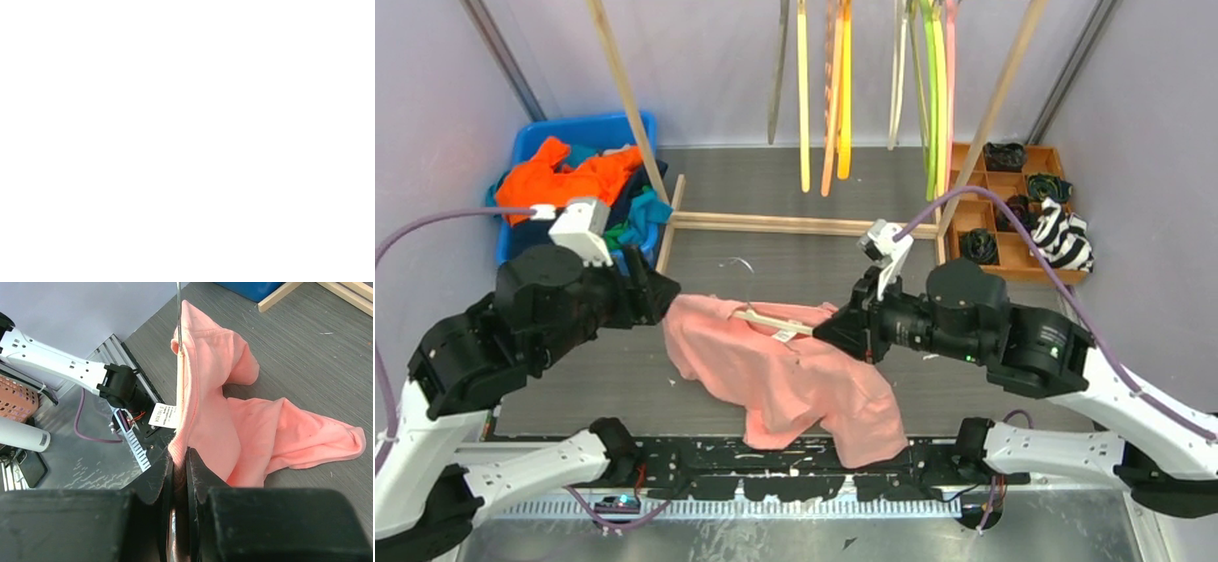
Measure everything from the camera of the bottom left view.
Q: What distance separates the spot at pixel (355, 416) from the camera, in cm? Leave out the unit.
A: 41.3
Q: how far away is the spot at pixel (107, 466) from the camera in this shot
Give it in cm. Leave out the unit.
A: 60.2
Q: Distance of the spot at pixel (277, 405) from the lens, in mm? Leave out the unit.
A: 441
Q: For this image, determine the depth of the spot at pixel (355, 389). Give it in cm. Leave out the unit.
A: 42.7
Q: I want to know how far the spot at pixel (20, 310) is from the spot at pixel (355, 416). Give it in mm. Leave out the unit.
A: 818
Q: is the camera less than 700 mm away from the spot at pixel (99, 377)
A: yes
